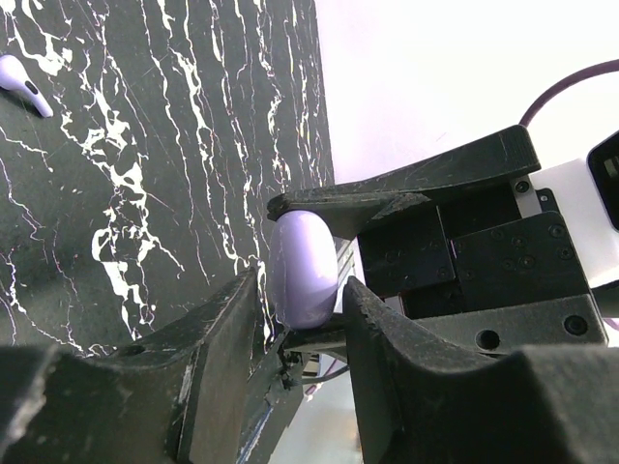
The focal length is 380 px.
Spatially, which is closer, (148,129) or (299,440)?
(148,129)

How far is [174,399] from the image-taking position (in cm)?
6.2

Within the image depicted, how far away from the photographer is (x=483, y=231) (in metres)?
0.185

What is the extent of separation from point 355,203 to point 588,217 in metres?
0.108

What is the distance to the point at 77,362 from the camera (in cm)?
3.5

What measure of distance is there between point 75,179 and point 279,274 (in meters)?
0.157

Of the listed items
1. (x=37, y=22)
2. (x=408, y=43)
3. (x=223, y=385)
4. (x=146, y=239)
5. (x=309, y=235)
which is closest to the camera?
(x=223, y=385)

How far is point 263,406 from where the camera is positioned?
0.449 metres

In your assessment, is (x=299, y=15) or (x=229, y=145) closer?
(x=229, y=145)

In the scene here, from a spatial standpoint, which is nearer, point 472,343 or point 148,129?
point 472,343

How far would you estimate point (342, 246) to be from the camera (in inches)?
30.04

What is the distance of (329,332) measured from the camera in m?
0.144

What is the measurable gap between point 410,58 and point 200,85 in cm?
44.7

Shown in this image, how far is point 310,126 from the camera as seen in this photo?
61.2cm

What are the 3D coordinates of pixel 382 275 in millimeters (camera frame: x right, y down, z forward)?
(44, 22, 209)

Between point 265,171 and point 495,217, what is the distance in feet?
1.022

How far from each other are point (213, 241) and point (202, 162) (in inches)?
2.87

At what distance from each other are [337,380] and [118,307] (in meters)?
0.570

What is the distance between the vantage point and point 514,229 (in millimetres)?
178

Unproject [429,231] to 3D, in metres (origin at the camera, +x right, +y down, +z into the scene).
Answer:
(0.066, -0.002, 0.197)

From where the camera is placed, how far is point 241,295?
0.114 meters

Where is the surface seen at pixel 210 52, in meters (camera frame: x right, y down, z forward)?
(-0.087, -0.171, 0.354)

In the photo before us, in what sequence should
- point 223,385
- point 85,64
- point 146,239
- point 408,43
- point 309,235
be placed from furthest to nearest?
point 408,43 → point 146,239 → point 85,64 → point 309,235 → point 223,385
